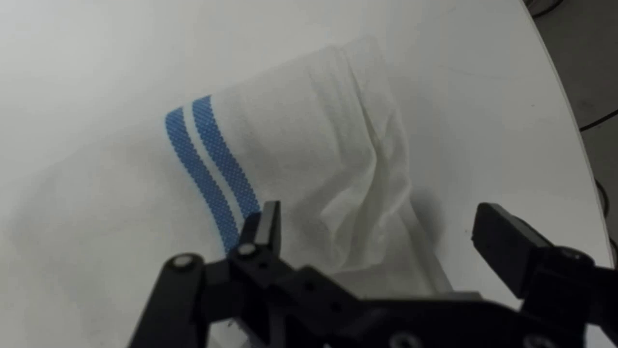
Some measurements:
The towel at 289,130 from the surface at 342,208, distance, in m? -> 0.046 m
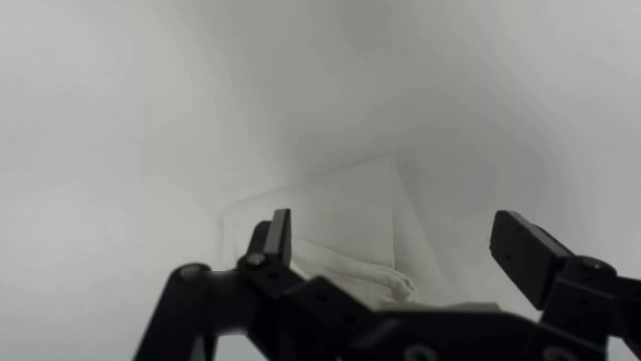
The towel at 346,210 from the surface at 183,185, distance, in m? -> 0.156 m
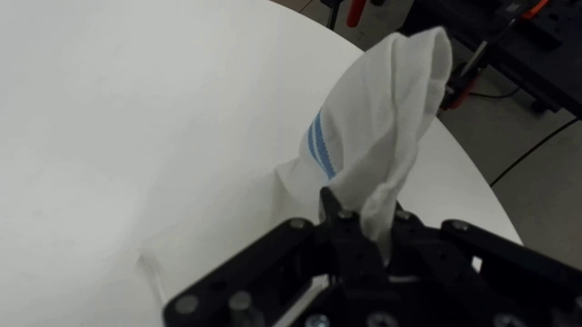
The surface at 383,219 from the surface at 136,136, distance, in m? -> 0.302 m
